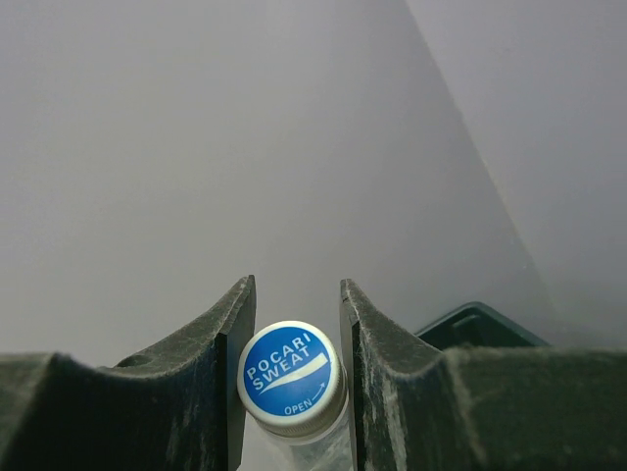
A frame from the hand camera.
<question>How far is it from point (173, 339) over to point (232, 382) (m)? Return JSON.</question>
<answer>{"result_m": 0.019}</answer>
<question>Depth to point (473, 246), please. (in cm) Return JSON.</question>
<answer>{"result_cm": 52.5}</answer>
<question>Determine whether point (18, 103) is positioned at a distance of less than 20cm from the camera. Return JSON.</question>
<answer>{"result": false}</answer>
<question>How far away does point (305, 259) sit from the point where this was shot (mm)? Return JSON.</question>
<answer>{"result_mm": 492}</answer>
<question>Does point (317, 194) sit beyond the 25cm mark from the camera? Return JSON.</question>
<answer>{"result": true}</answer>
